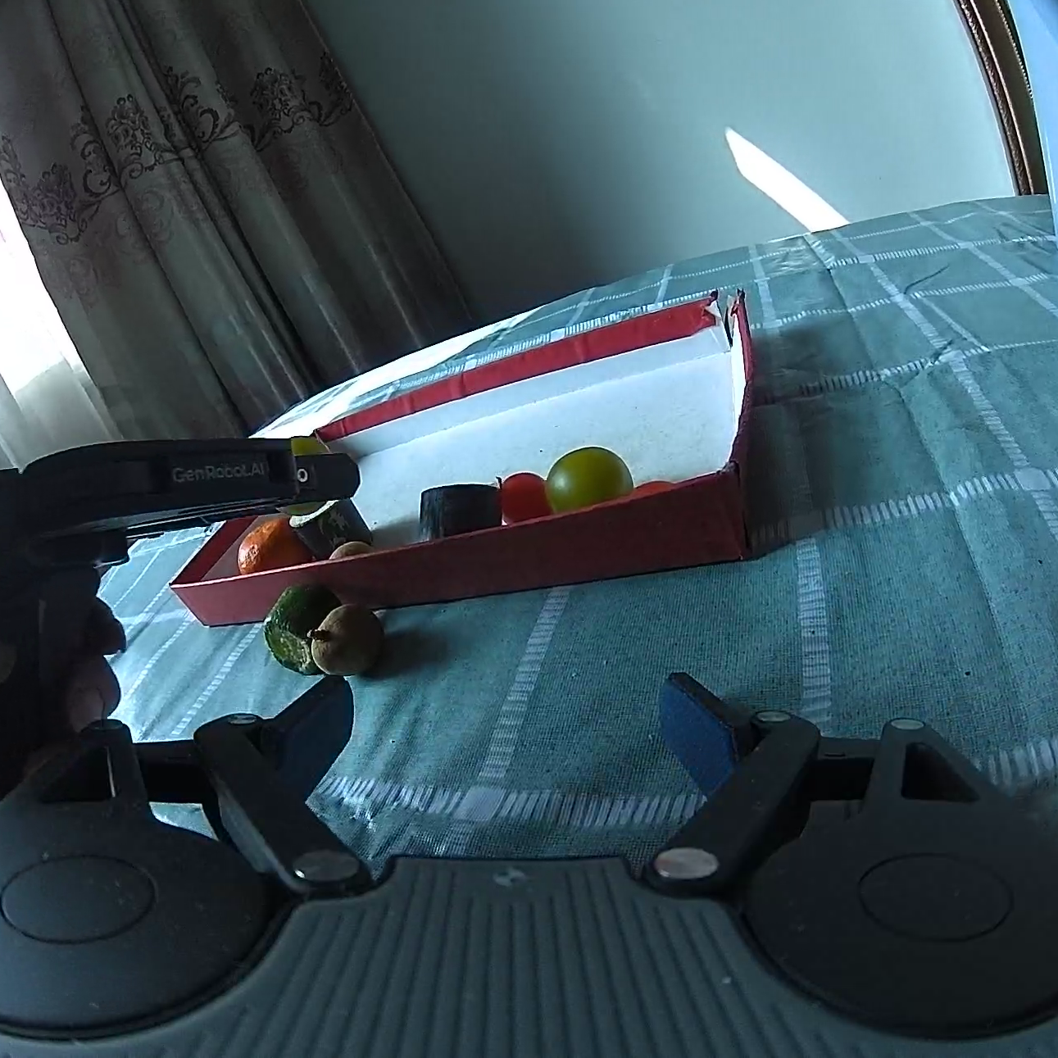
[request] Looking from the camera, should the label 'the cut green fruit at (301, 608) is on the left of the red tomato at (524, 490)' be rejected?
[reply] No
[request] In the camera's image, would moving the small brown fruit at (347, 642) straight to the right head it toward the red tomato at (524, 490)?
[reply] Yes
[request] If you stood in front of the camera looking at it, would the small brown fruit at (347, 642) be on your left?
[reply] No
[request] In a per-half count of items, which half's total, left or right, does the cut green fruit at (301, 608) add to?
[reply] Left
